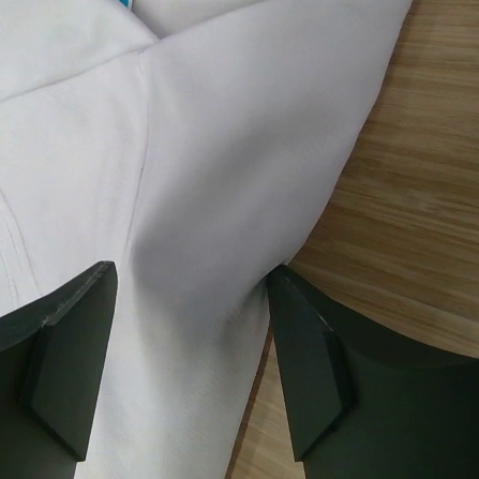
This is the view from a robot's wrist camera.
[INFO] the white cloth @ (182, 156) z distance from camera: 143 mm
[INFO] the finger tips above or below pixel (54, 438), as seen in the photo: above
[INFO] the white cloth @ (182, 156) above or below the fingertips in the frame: above
